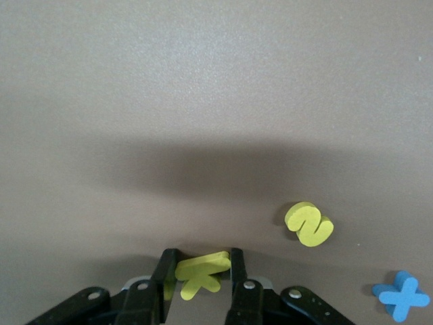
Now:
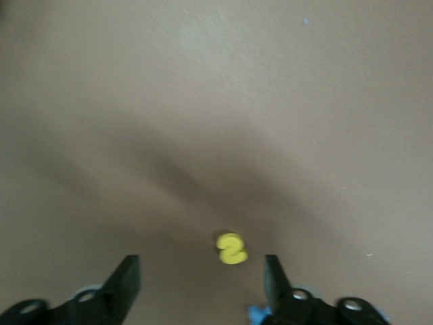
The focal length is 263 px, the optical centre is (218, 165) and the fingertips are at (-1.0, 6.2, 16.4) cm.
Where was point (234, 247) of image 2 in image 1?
[310, 220]
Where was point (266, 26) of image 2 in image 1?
out of view
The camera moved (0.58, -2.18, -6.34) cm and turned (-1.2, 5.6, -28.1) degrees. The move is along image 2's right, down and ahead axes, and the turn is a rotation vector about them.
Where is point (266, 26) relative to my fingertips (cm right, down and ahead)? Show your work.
In image 1: out of view, so can't triangulate
Depth by eye: about 18.3 cm
Right of the camera = (x - centre x) * depth / focal length = (266 - 218) * 18.3 / 263 = 3.3 cm
Down from the camera = (y - centre y) * depth / focal length = (26 - 165) * 18.3 / 263 = -9.7 cm
Offset = (right, down, depth) - fingertips = (3.3, -9.7, 18.3) - (-1.0, 6.2, 16.4) = (4.3, -15.9, 1.9) cm
Between the fingers? no
